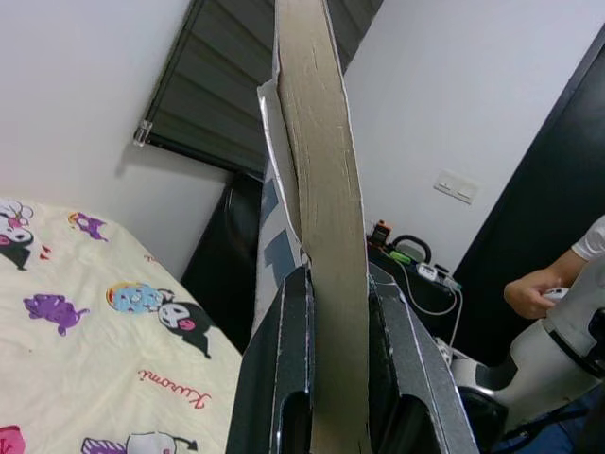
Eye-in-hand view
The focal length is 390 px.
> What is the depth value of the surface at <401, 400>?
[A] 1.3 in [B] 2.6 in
B
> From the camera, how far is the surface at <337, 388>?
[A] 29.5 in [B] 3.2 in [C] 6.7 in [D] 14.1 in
B
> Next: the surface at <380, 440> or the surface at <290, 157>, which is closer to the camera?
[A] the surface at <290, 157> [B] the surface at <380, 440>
B
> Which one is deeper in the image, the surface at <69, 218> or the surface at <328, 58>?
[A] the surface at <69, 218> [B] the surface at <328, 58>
A
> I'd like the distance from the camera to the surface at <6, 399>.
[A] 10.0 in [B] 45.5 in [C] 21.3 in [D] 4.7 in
C
